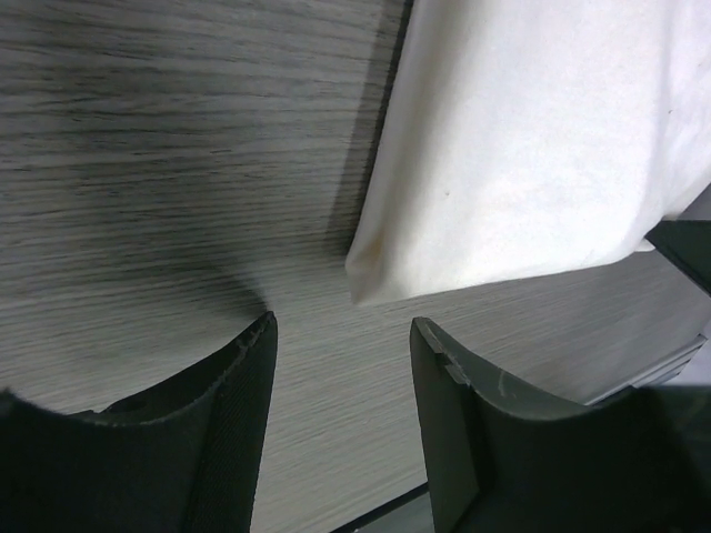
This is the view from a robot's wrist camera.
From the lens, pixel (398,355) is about 21.4 cm away.
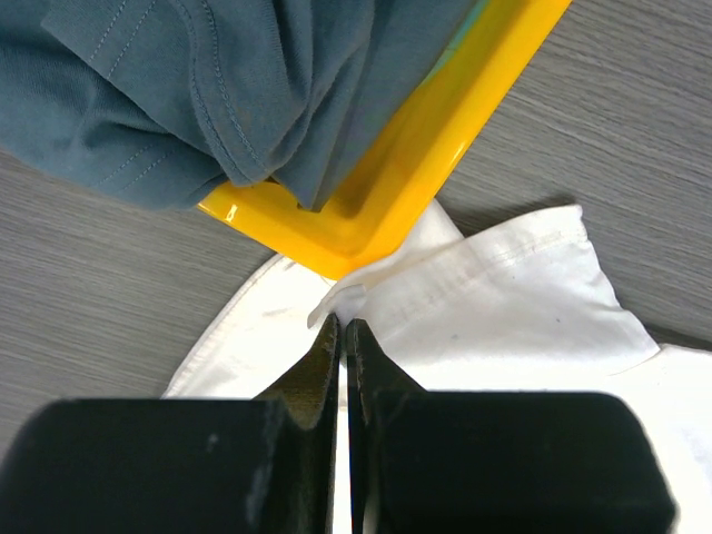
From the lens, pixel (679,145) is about 21.3 cm away.
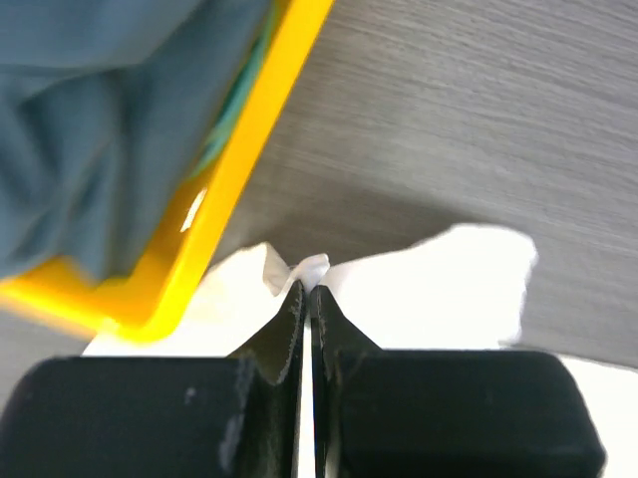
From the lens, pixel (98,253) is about 15.7 cm away.
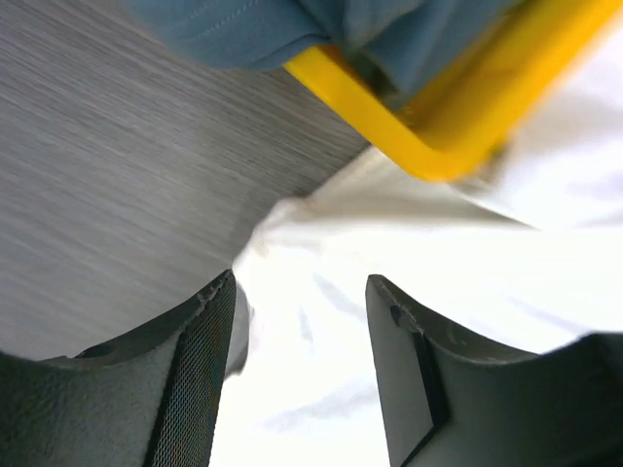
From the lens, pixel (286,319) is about 23.1 cm away.
